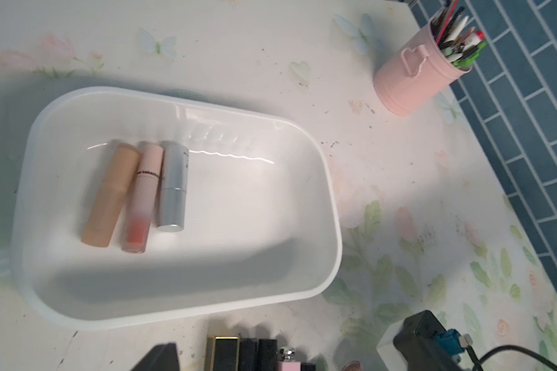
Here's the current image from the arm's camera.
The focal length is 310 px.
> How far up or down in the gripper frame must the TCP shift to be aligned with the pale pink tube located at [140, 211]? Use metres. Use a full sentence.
The up/down move of the end effector in its own frame that lines it up with the pale pink tube located at [140, 211] is 0.061 m down.
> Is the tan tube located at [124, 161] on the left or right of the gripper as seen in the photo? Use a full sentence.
To grasp the tan tube located at [124, 161], the jaws have to slide left.
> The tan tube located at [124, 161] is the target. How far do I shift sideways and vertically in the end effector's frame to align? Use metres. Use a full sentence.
To line the gripper up with the tan tube located at [124, 161] in its own frame, it should move 0.146 m left and 0.028 m down.
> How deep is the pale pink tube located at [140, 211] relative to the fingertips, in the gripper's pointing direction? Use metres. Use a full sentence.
The fingertips would draw even with the pale pink tube located at [140, 211] after a forward move of 0.159 m.
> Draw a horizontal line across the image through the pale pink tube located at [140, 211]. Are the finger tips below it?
Yes.
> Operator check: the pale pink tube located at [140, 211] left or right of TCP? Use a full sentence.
To bring the tool in line with the pale pink tube located at [140, 211], nudge it left.
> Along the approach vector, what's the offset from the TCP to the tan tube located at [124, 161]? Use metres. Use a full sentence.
The fingertips would draw even with the tan tube located at [124, 161] after a forward move of 0.184 m.
